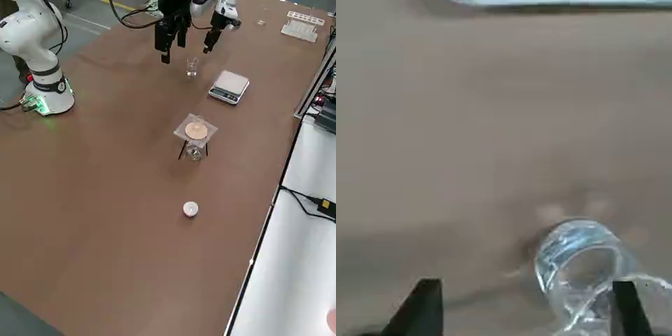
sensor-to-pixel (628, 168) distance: 26.9 cm
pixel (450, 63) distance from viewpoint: 23.4 cm
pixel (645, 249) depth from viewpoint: 28.9 cm
